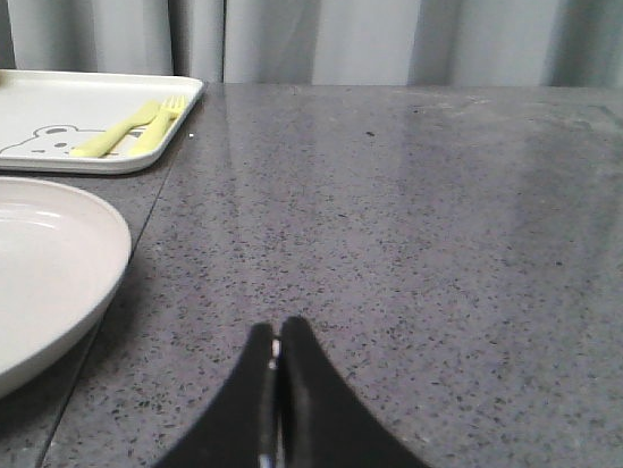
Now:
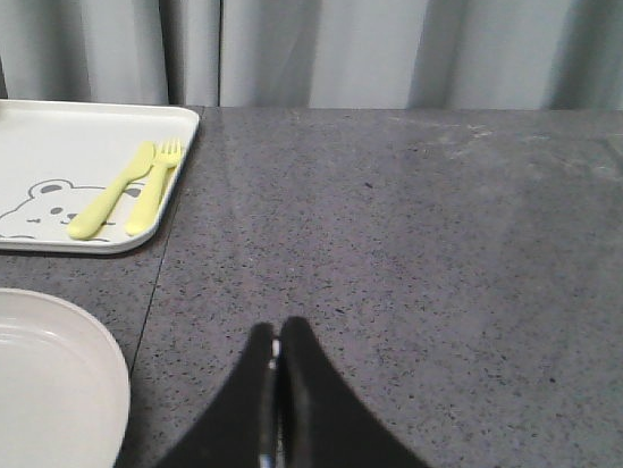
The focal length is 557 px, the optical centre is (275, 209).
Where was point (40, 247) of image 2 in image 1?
[44, 164]
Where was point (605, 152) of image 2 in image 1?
[604, 114]
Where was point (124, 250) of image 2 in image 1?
[126, 170]
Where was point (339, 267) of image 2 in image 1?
[342, 187]
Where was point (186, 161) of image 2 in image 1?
[190, 116]
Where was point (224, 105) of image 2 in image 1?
[227, 81]
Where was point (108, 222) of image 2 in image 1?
[111, 153]
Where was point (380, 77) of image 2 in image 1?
[380, 54]
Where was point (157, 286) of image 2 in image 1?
[159, 197]
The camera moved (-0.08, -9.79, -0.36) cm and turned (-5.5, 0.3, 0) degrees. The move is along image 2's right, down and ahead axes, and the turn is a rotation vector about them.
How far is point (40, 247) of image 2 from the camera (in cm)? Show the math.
In image 1: (44, 164)
Lens distortion: small
Corrected for the turn = (44, 164) rotated by (5.5, -0.3, 0) degrees = (38, 109)
Shift in y = 109 - 247 = -138 px
Pixels from centre = 109 - 209 = -100 px
Depth = (focal length * move down - pixels from centre * move ahead) / shift = (557 * (-9.79) - (-100) * (-0.36)) / (-138) = (-5453.03 - 36) / (-138) = -5489.03 / (-138) = 39.8 cm
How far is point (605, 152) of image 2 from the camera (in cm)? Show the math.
In image 1: (604, 114)
Lens distortion: small
Corrected for the turn = (604, 114) rotated by (5.5, -0.3, 0) degrees = (607, 58)
Shift in y = 58 - 152 = -94 px
Pixels from centre = 58 - 209 = -151 px
Depth = (focal length * move down - pixels from centre * move ahead) / shift = (557 * (-9.79) - (-151) * (-0.36)) / (-94) = (-5453.03 - 54.36) / (-94) = -5507.39 / (-94) = 58.6 cm
